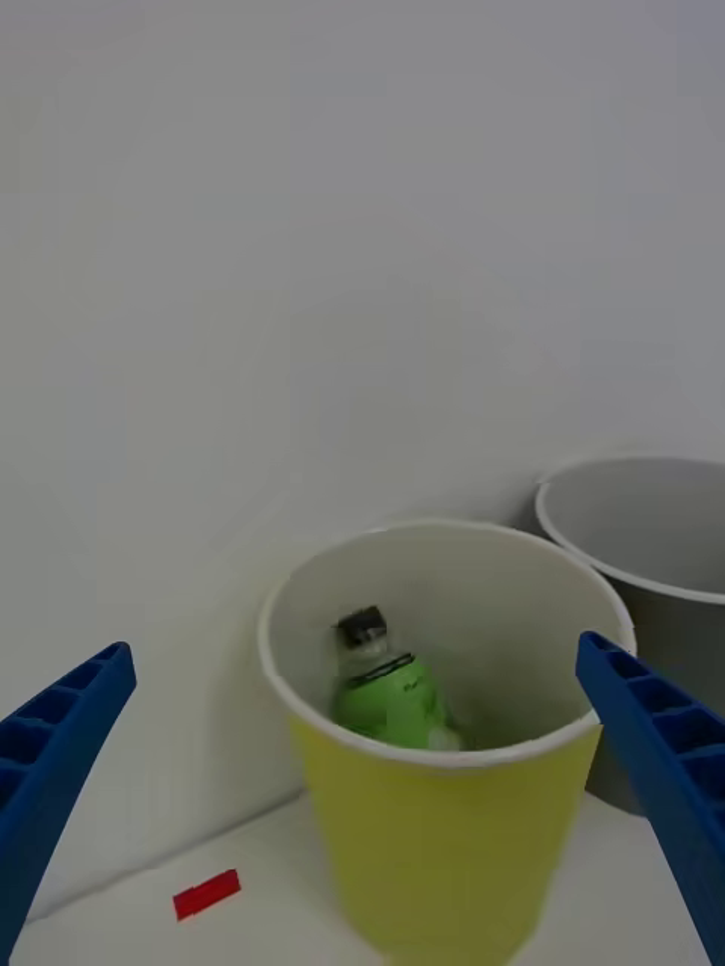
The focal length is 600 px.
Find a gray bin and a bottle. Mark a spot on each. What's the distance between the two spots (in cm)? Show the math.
Gray bin: pixel (663, 538), depth ~ 51.6 cm
Bottle: pixel (376, 689), depth ~ 40.5 cm
Offset in the image plane ~ 27.0 cm
Depth offset = 51.6 - 40.5 = 11.1 cm
Straight-line distance = sqrt(offset in the image plane**2 + depth offset**2) = sqrt(27.0**2 + 11.1**2) = 29.2 cm
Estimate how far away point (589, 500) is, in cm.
50.2
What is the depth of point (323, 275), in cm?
35.2
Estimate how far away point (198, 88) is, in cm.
29.3
